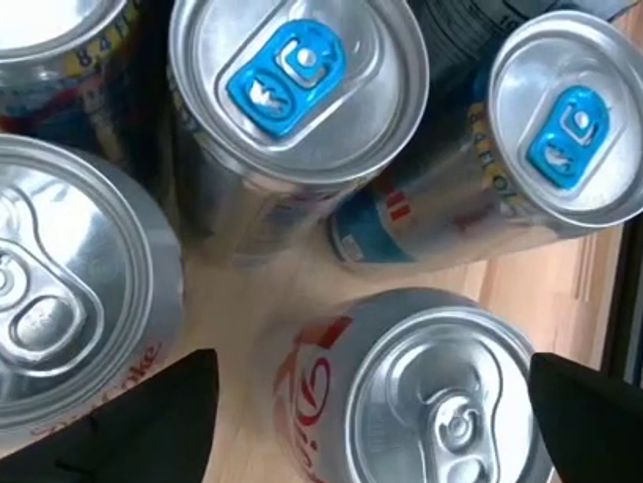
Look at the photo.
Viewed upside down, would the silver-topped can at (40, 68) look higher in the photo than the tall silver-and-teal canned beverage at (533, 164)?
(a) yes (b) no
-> (b)
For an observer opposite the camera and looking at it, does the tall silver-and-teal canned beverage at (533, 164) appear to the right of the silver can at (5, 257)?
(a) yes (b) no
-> (b)
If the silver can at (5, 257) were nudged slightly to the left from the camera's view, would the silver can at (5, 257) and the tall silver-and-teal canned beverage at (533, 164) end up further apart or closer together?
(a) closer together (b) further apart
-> (b)
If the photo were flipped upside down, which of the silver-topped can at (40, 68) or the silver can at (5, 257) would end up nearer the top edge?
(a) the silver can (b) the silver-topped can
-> (a)
